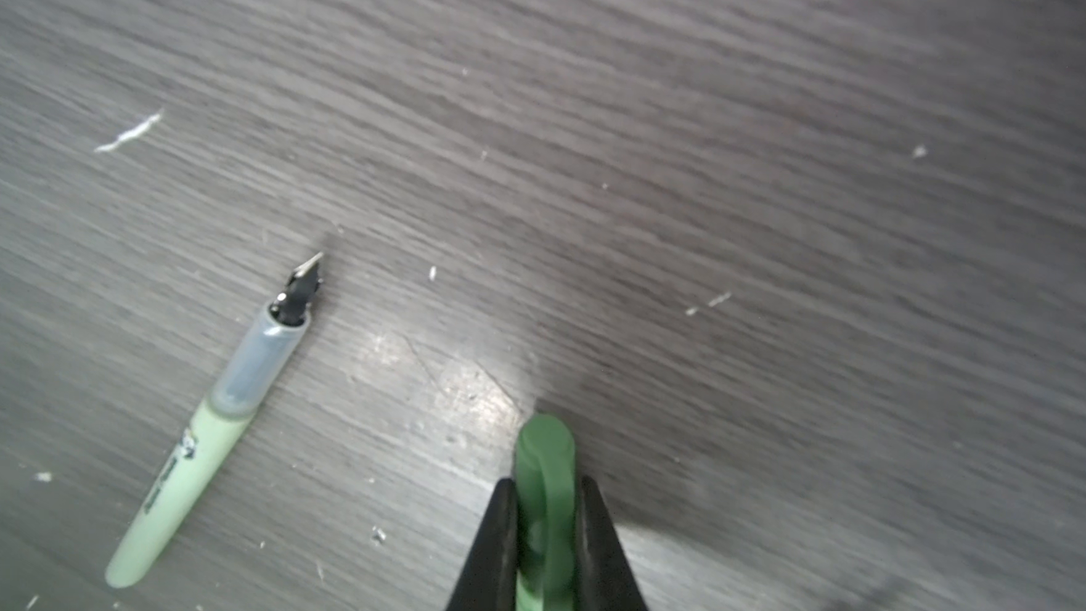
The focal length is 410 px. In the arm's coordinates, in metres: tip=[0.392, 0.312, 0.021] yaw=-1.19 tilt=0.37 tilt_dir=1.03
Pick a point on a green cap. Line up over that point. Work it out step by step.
Green cap: pixel (545, 444)
Where the gripper would land: (541, 498)
Error right in the picture ~ 0.002 m
Error up in the picture ~ 0.015 m
Picture right, in the arm's axes = (cos(yaw), sin(yaw)) = (cos(-1.19), sin(-1.19)) = (0.372, -0.928)
Picture up, in the arm's axes = (-sin(yaw), cos(yaw)) = (0.928, 0.372)
Move = error right * picture right + error up * picture up = 0.002 * (0.372, -0.928) + 0.015 * (0.928, 0.372) = (0.015, 0.004) m
New position = tip + move = (0.392, 0.312) + (0.015, 0.004) = (0.407, 0.316) m
Distance to move = sqrt(0.015**2 + 0.004**2) = 0.016 m
Already lined up (within 0.02 m)? 0.016 < 0.02, so yes
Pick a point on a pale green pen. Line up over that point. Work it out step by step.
Pale green pen: pixel (191, 465)
Where the gripper would land: (541, 498)
Error right in the picture ~ -0.088 m
Error up in the picture ~ 0.000 m
Picture right, in the arm's axes = (cos(yaw), sin(yaw)) = (cos(-1.19), sin(-1.19)) = (0.372, -0.928)
Picture up, in the arm's axes = (-sin(yaw), cos(yaw)) = (0.928, 0.372)
Move = error right * picture right + error up * picture up = -0.088 * (0.372, -0.928) + 0.000 * (0.928, 0.372) = (-0.033, 0.082) m
New position = tip + move = (0.392, 0.312) + (-0.033, 0.082) = (0.359, 0.394) m
Distance to move = sqrt((-0.033)**2 + 0.082**2) = 0.088 m
Already lined up (within 0.02 m)? 0.088 >= 0.02, so no
